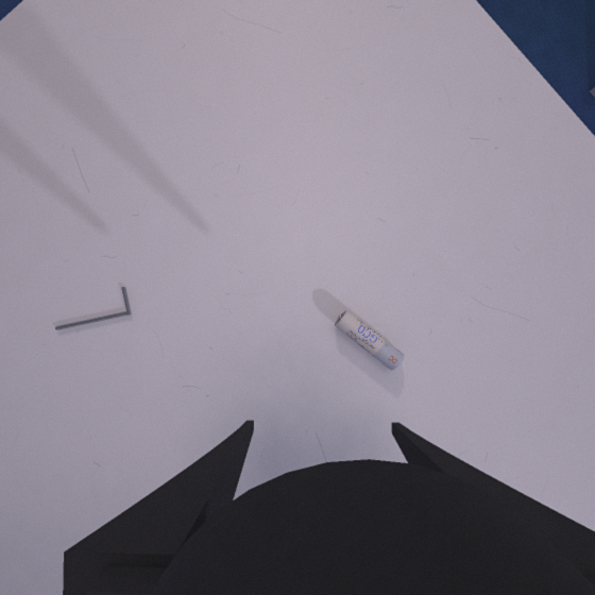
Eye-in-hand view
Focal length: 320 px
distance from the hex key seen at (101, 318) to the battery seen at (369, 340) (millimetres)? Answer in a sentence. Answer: Taking depth into account, the hex key seen at (101, 318) and the battery seen at (369, 340) are 190 mm apart.
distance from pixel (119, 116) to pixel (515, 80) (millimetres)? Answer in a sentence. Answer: Taking depth into account, pixel (119, 116) and pixel (515, 80) are 284 mm apart.
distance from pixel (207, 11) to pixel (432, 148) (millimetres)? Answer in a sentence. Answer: Taking depth into account, pixel (207, 11) and pixel (432, 148) are 189 mm apart.
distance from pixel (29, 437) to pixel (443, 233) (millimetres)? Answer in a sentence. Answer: Taking depth into account, pixel (29, 437) and pixel (443, 233) are 335 mm apart.
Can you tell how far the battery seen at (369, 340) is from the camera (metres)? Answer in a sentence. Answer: From the viewpoint of this photo, the battery seen at (369, 340) is 0.212 m away.
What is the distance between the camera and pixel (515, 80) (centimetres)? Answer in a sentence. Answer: Relative to the camera, pixel (515, 80) sits at a depth of 22.3 cm.
